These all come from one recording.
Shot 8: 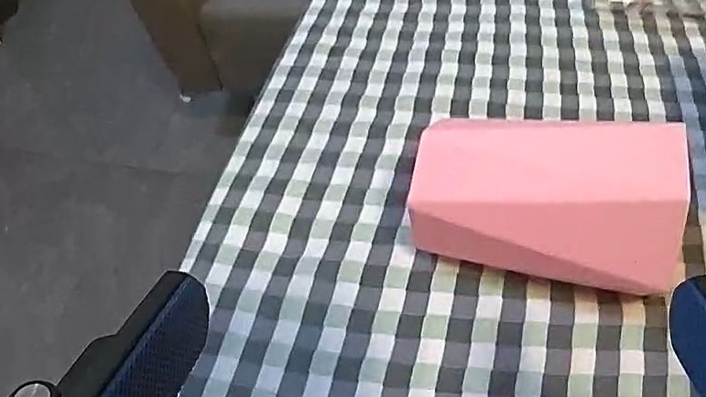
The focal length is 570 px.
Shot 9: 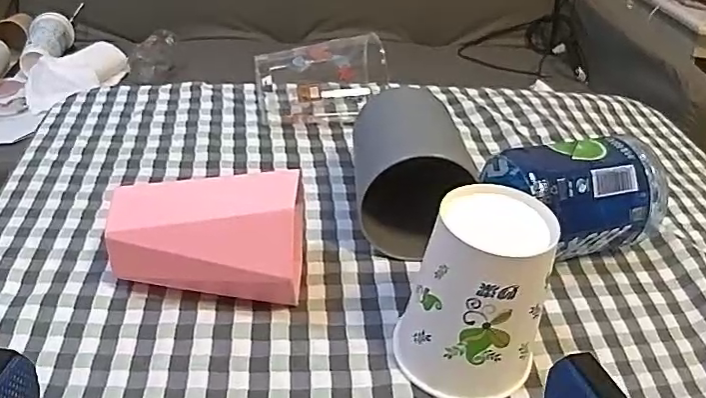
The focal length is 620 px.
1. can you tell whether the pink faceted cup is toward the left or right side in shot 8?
right
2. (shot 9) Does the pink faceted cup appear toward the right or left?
left
